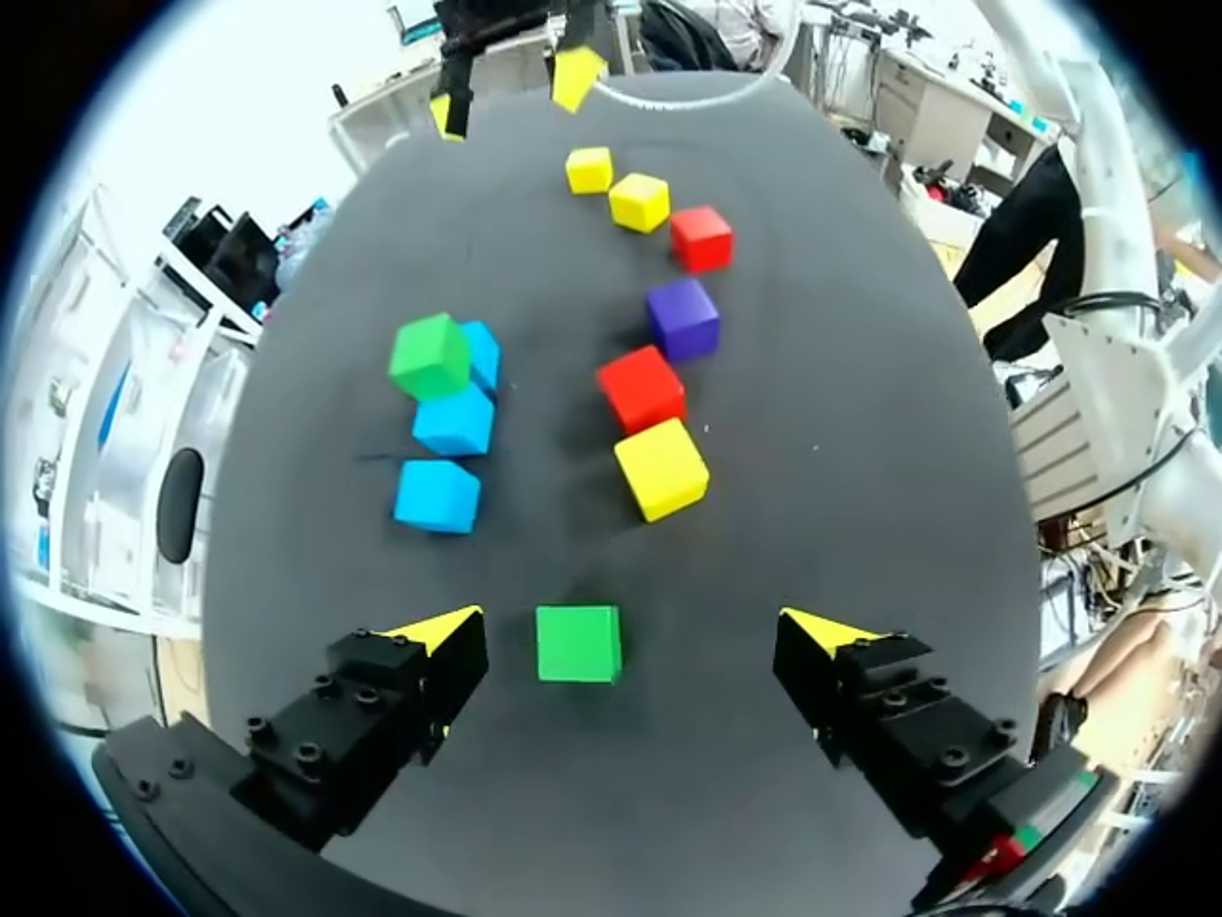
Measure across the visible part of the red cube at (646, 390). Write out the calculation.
Actual size ≈ 3.3 cm
Edges: (611, 408), (676, 376)
Size in the image = √((676 - 611)² + (408 - 376)²) = 72 px
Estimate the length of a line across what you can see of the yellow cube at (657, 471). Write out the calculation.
Actual size ≈ 3.1 cm
Edges: (629, 485), (697, 453)
Size in the image = √((697 - 629)² + (485 - 453)²) = 75 px
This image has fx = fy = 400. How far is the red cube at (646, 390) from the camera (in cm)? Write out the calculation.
Distance from the camera = focal length × actual size / size in the image = 400 × 3.3 / 72 = 18.3 cm
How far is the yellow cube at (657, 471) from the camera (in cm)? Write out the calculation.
Distance from the camera = focal length × actual size / size in the image = 400 × 3.1 / 75 = 16.5 cm
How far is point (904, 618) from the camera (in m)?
0.15
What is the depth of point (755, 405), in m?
0.20
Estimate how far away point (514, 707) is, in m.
0.16
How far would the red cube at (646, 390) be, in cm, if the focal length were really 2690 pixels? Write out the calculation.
Distance from the camera = focal length × actual size / size in the image = 2690 × 3.3 / 72 = 123.3 cm
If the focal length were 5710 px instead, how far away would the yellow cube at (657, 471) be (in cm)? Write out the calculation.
Distance from the camera = focal length × actual size / size in the image = 5710 × 3.1 / 75 = 236.0 cm
